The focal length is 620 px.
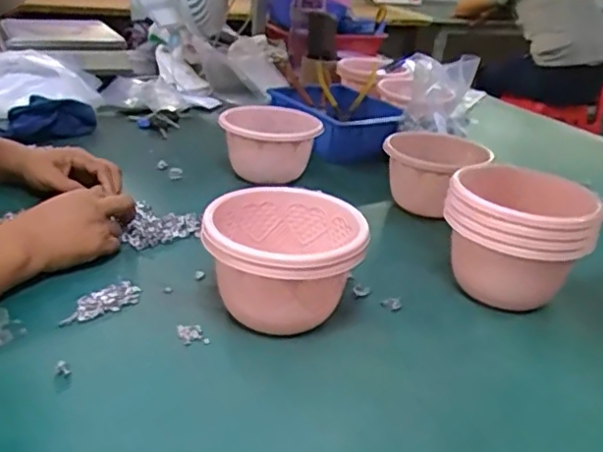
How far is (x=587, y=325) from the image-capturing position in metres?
0.639

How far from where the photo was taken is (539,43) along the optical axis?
2.508 metres

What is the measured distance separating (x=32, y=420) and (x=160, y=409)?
9.2cm

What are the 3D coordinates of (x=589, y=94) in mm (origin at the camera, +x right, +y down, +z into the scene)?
(1184, -538, 2554)

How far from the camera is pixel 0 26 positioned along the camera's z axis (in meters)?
1.248

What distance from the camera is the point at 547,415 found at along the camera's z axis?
1.683ft

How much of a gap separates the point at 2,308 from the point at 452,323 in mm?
429

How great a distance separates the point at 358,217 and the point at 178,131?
57.7cm

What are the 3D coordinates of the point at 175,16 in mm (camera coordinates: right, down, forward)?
(-251, -417, 1227)

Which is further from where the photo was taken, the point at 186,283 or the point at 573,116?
the point at 573,116

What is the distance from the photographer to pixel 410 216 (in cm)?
88.2

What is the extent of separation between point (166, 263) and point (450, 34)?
2.318m

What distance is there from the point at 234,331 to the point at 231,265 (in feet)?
0.269

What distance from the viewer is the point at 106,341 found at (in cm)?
54.3

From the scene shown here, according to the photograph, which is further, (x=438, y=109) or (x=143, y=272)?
(x=438, y=109)

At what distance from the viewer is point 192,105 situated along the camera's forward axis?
3.915 feet

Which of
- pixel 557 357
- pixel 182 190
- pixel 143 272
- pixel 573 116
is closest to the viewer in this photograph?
pixel 557 357

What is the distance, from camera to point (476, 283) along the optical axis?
64.8 cm

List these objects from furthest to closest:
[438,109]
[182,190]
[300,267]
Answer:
[438,109] → [182,190] → [300,267]

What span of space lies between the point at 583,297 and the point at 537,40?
210.0 cm

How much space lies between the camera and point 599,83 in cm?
251.4

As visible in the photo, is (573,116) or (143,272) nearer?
(143,272)

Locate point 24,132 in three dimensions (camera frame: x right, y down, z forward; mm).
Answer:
(-425, -144, 946)
